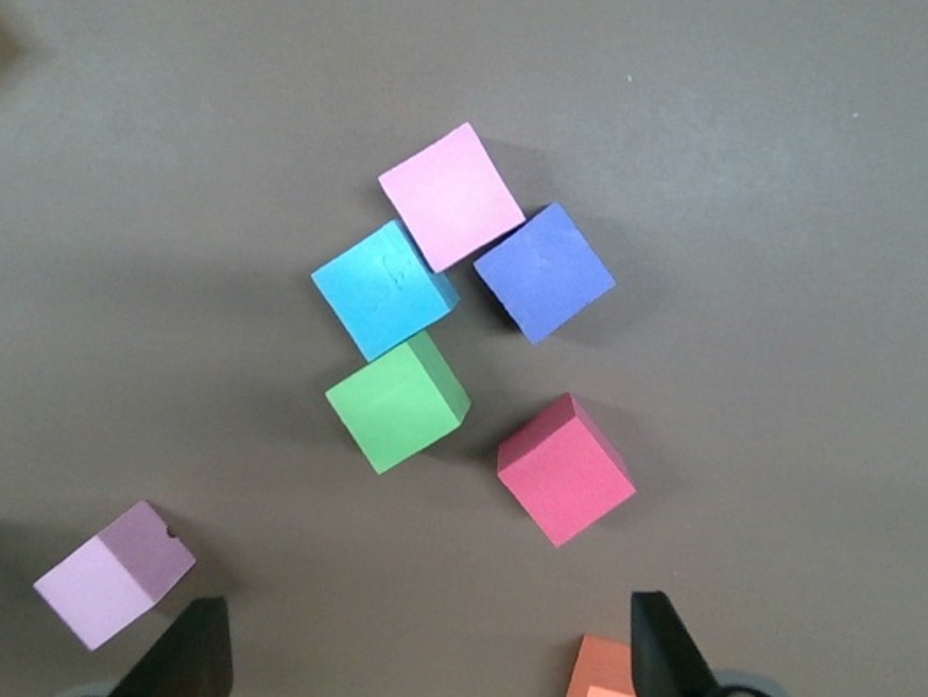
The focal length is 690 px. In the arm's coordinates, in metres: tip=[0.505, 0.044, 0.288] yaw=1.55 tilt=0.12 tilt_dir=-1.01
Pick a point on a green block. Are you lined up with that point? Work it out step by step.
Green block: at (404, 399)
Going straight down, the gripper lands at: (500, 363)
Offset right in the picture ≈ -0.053 m
Offset up in the picture ≈ -0.011 m
Picture right, in the arm's axes = (cos(yaw), sin(yaw)) = (cos(1.55), sin(1.55)) = (0.021, 1.000)
Picture up, in the arm's axes = (-sin(yaw), cos(yaw)) = (-1.000, 0.021)
Move = offset right * picture right + offset up * picture up = -0.053 * (0.021, 1.000) + (-0.011) * (-1.000, 0.021) = (0.010, -0.053) m
Goal = tip + move = (0.505, 0.044) + (0.010, -0.053) = (0.515, -0.009) m
Length of the move = sqrt(0.010^2 + (-0.053)^2) = 0.054 m
Lined up (within 0.02 m)? 0.054 >= 0.02, so no
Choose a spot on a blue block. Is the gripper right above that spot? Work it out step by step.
Blue block: at (380, 288)
Going straight down, the gripper lands at: (500, 363)
Offset right in the picture ≈ -0.065 m
Offset up in the picture ≈ 0.055 m
Picture right, in the arm's axes = (cos(yaw), sin(yaw)) = (cos(1.55), sin(1.55)) = (0.021, 1.000)
Picture up, in the arm's axes = (-sin(yaw), cos(yaw)) = (-1.000, 0.021)
Move = offset right * picture right + offset up * picture up = -0.065 * (0.021, 1.000) + 0.055 * (-1.000, 0.021) = (-0.056, -0.064) m
Goal = tip + move = (0.505, 0.044) + (-0.056, -0.064) = (0.449, -0.020) m
Length of the move = sqrt((-0.056)^2 + (-0.064)^2) = 0.085 m
Lined up (within 0.02 m)? 0.085 >= 0.02, so no
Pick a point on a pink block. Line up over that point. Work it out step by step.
Pink block: at (450, 196)
Going straight down, the gripper lands at: (500, 363)
Offset right in the picture ≈ -0.023 m
Offset up in the picture ≈ 0.106 m
Picture right, in the arm's axes = (cos(yaw), sin(yaw)) = (cos(1.55), sin(1.55)) = (0.021, 1.000)
Picture up, in the arm's axes = (-sin(yaw), cos(yaw)) = (-1.000, 0.021)
Move = offset right * picture right + offset up * picture up = -0.023 * (0.021, 1.000) + 0.106 * (-1.000, 0.021) = (-0.106, -0.021) m
Goal = tip + move = (0.505, 0.044) + (-0.106, -0.021) = (0.399, 0.023) m
Length of the move = sqrt((-0.106)^2 + (-0.021)^2) = 0.108 m
Lined up to begin with (within 0.02 m)? 0.108 >= 0.02, so no
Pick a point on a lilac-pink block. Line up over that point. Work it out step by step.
Lilac-pink block: at (117, 576)
Going straight down, the gripper lands at: (500, 363)
Offset right in the picture ≈ -0.246 m
Offset up in the picture ≈ -0.131 m
Picture right, in the arm's axes = (cos(yaw), sin(yaw)) = (cos(1.55), sin(1.55)) = (0.021, 1.000)
Picture up, in the arm's axes = (-sin(yaw), cos(yaw)) = (-1.000, 0.021)
Move = offset right * picture right + offset up * picture up = -0.246 * (0.021, 1.000) + (-0.131) * (-1.000, 0.021) = (0.126, -0.249) m
Goal = tip + move = (0.505, 0.044) + (0.126, -0.249) = (0.631, -0.205) m
Length of the move = sqrt(0.126^2 + (-0.249)^2) = 0.279 m
Lined up to begin with (within 0.02 m)? 0.279 >= 0.02, so no
